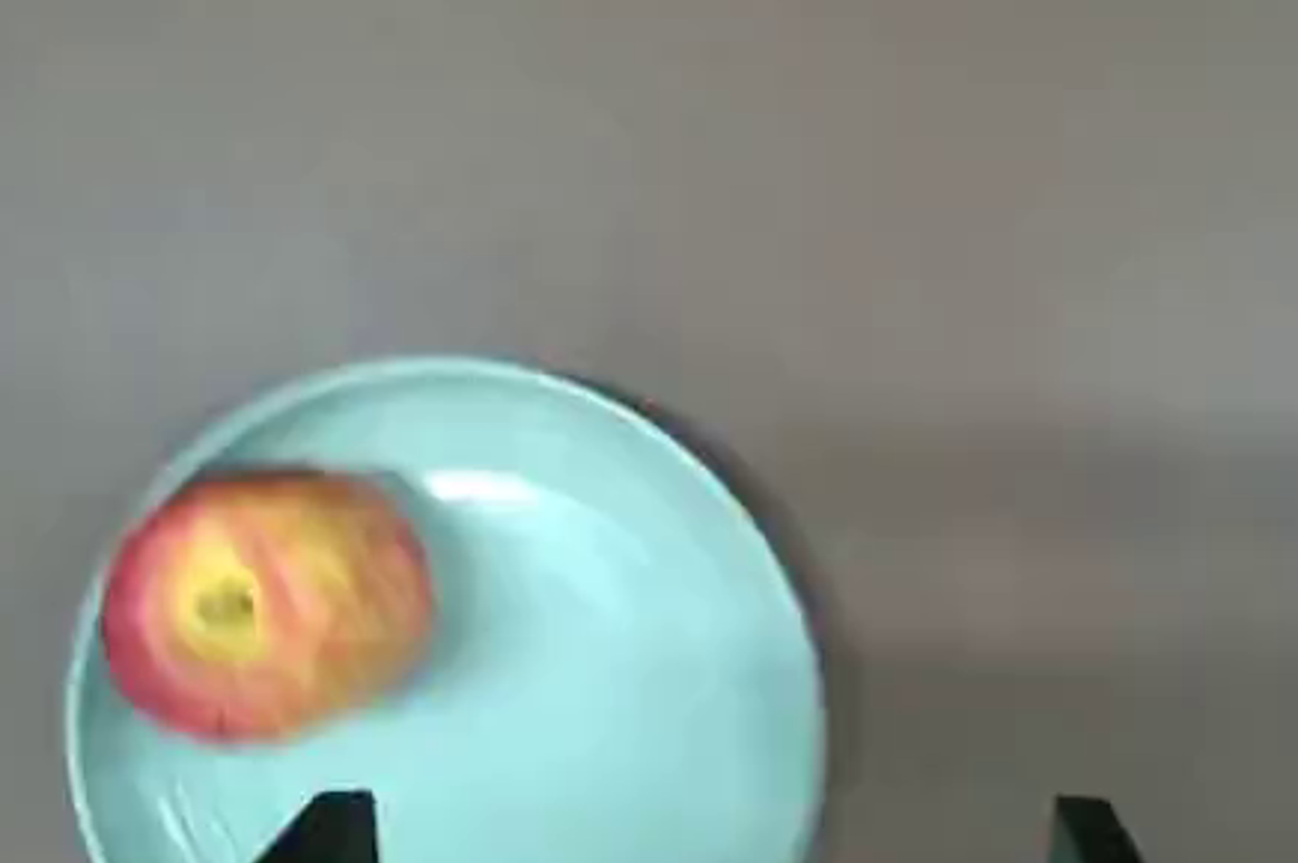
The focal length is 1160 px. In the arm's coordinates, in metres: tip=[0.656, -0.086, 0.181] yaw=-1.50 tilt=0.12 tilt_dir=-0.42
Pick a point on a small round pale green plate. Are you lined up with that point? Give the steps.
Small round pale green plate: pixel (593, 772)
Spot straight below the gripper: (728, 610)
Error right in the picture ≈ -0.037 m
Error up in the picture ≈ -0.047 m
Picture right, in the arm's axes = (cos(yaw), sin(yaw)) = (cos(-1.50), sin(-1.50)) = (0.071, -0.997)
Picture up, in the arm's axes = (-sin(yaw), cos(yaw)) = (0.997, 0.071)
Move = error right × picture right + error up × picture up = -0.037 × (0.071, -0.997) + (-0.047) × (0.997, 0.071) = (-0.049, 0.034) m
Goal = tip + move = (0.656, -0.086) + (-0.049, 0.034) = (0.607, -0.052) m
Distance to move = √((-0.049)² + 0.034²) = 0.060 m
Lined up (within 0.02 m)? 0.060 ≥ 0.02, so no
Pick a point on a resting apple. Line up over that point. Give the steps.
Resting apple: pixel (272, 593)
Spot straight below the gripper: (728, 610)
Error right in the picture ≈ -0.107 m
Error up in the picture ≈ 0.012 m
Picture right, in the arm's axes = (cos(yaw), sin(yaw)) = (cos(-1.50), sin(-1.50)) = (0.071, -0.997)
Picture up, in the arm's axes = (-sin(yaw), cos(yaw)) = (0.997, 0.071)
Move = error right × picture right + error up × picture up = -0.107 × (0.071, -0.997) + 0.012 × (0.997, 0.071) = (0.004, 0.108) m
Goal = tip + move = (0.656, -0.086) + (0.004, 0.108) = (0.660, 0.022) m
Distance to move = √(0.004² + 0.108²) = 0.108 m
Lined up to begin with (within 0.02 m)? 0.108 ≥ 0.02, so no
